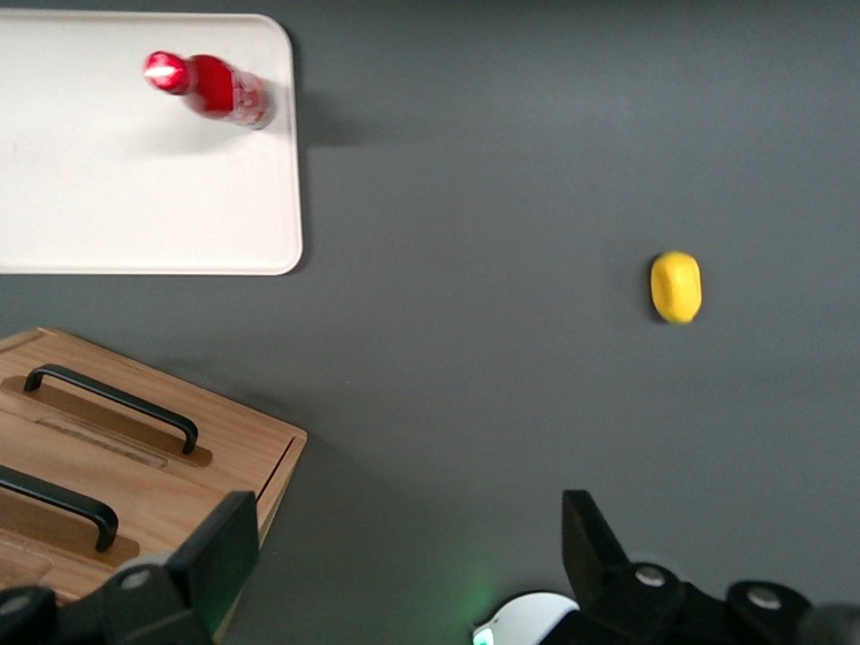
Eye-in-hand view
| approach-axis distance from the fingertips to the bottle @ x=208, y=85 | 11.3 inches |
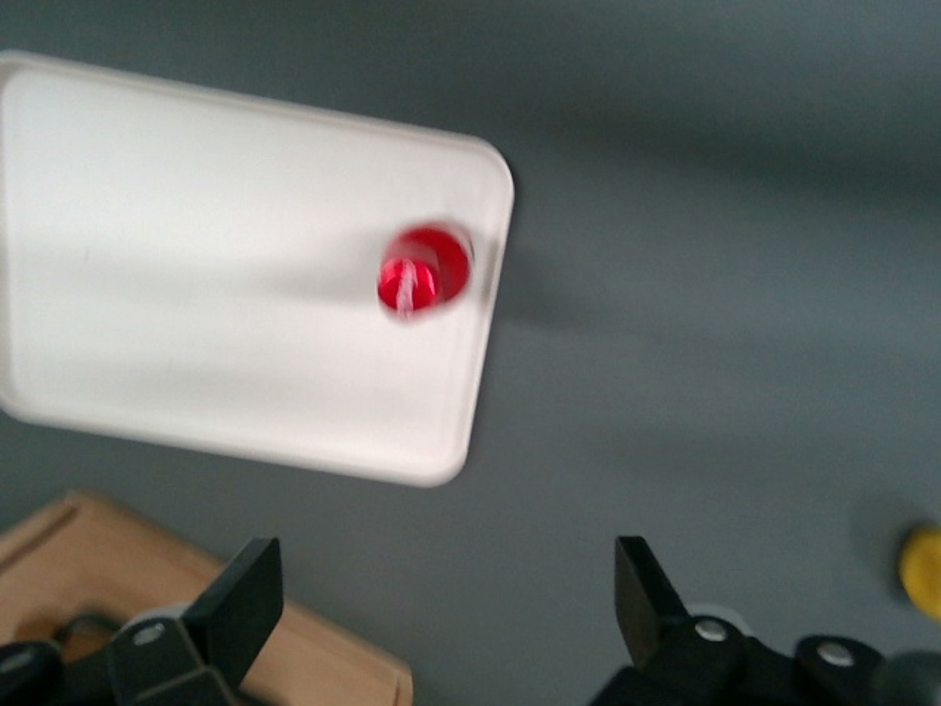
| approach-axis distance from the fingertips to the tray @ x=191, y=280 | 11.3 inches |
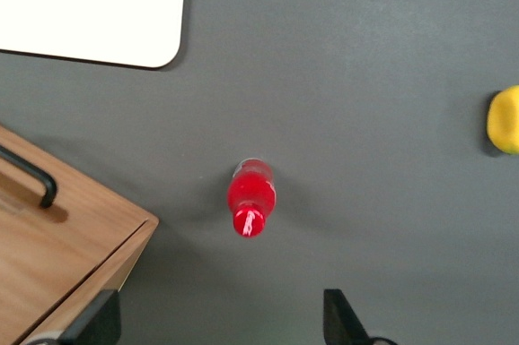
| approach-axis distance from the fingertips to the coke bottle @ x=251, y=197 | 7.0 inches |
